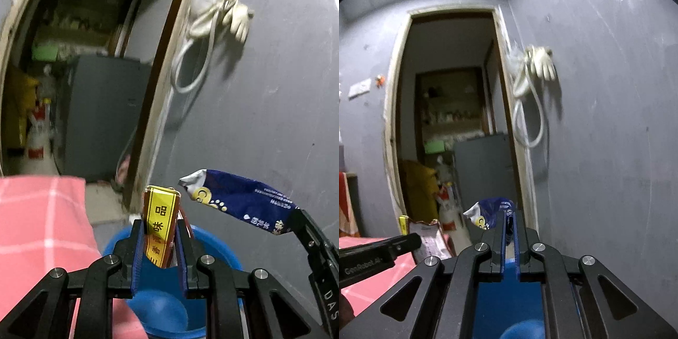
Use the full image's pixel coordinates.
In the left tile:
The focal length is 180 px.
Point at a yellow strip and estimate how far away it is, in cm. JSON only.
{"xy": [161, 225], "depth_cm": 11.3}
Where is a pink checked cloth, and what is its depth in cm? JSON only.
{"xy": [10, 230], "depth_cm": 16.7}
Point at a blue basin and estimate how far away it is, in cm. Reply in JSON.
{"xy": [171, 313], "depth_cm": 42.1}
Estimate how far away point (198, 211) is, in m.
0.803
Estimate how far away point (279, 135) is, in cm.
47.9
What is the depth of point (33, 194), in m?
0.239
